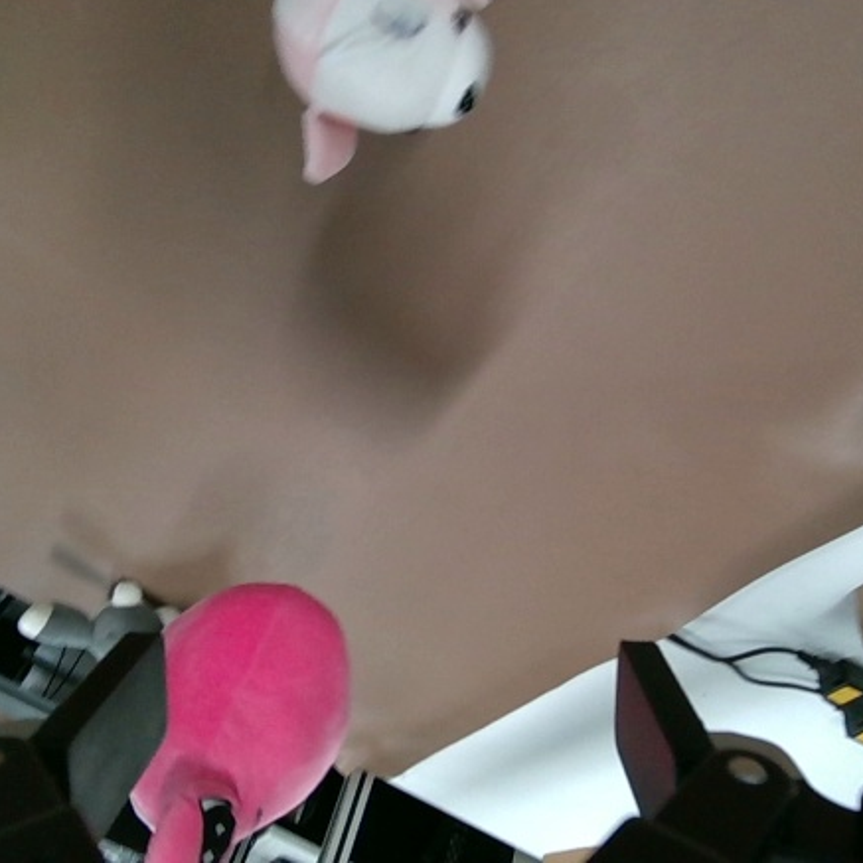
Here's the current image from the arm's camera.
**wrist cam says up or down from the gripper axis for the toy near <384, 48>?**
up

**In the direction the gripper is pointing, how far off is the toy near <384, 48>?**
24.7 centimetres

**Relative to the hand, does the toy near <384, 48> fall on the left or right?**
left

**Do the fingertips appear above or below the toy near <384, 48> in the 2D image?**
below

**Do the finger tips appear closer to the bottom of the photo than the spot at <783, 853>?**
no

